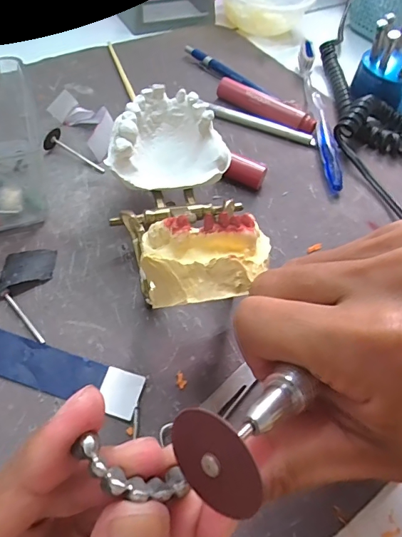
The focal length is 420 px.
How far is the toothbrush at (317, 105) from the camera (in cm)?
34.7
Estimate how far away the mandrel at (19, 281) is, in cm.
22.7
